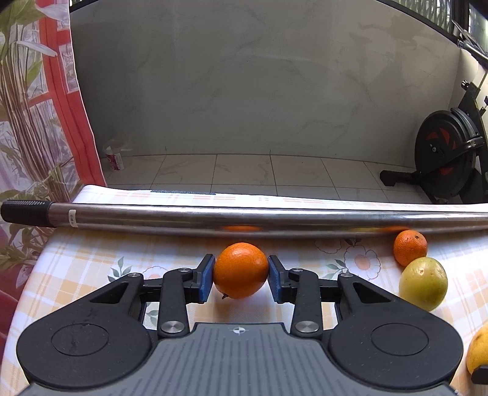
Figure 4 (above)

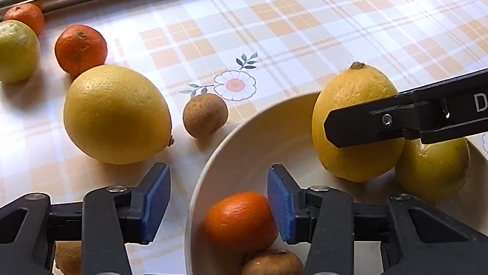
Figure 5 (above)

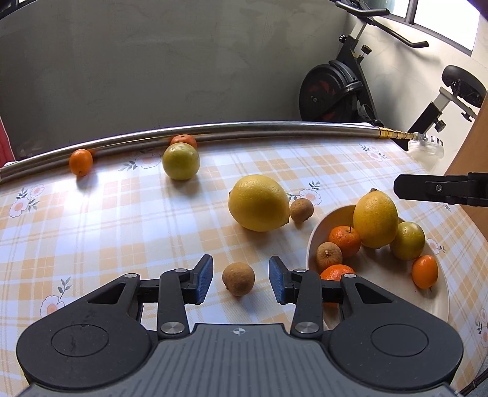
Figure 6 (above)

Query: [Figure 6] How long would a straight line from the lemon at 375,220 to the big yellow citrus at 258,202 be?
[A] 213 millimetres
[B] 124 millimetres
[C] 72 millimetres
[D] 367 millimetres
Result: B
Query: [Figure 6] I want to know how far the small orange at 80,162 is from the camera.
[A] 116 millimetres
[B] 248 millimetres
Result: B
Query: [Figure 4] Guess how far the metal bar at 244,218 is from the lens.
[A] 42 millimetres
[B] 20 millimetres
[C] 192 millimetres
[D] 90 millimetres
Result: C
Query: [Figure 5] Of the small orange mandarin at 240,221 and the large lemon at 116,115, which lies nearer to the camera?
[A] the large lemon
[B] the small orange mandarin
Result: B
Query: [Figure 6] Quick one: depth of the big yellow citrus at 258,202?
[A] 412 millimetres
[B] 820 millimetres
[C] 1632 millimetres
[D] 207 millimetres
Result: D
